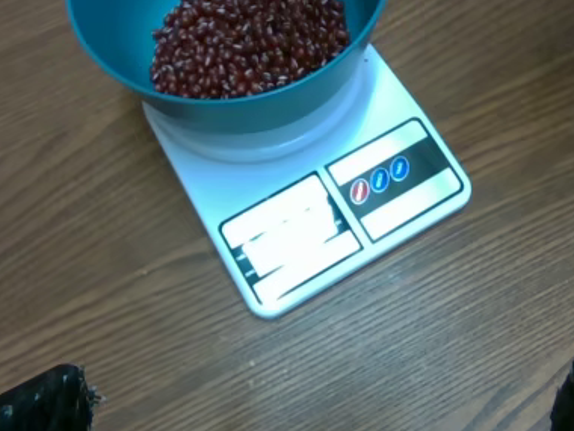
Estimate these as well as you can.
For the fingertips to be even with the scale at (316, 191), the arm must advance 8 in.
